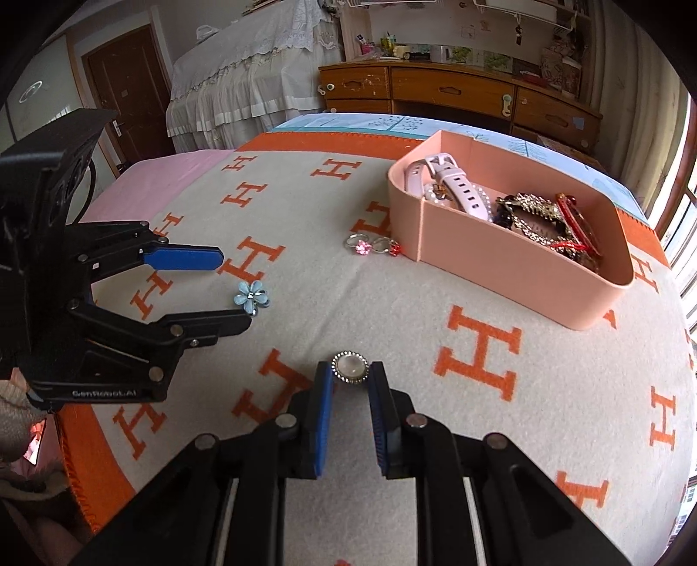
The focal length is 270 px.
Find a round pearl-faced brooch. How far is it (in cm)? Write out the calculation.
Location: (350, 367)
Edges: (345, 382), (354, 352)
Size in the image = √((354 − 345)² + (382 − 352)²) = 31 px
Real size ≈ 1.6 cm
Depth = focal length × real size ÷ size in the image = 270 × 1.6 ÷ 31 = 13.9 cm
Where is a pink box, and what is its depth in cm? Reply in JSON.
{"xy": [513, 257], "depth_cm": 12.2}
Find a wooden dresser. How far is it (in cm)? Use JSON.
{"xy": [457, 92], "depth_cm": 70.2}
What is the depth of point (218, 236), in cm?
22.3
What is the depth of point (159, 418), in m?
0.126
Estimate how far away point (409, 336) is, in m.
0.141
